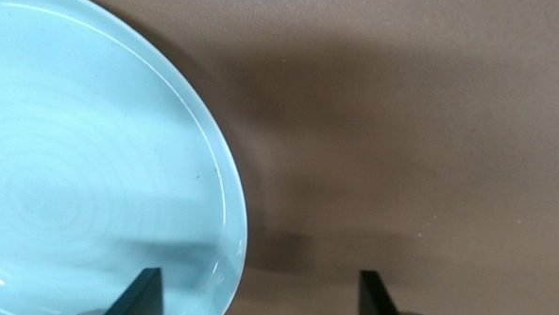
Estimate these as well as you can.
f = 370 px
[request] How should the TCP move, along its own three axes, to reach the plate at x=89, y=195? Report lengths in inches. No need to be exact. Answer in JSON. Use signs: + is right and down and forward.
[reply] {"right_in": -3, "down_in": -2, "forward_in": 0}
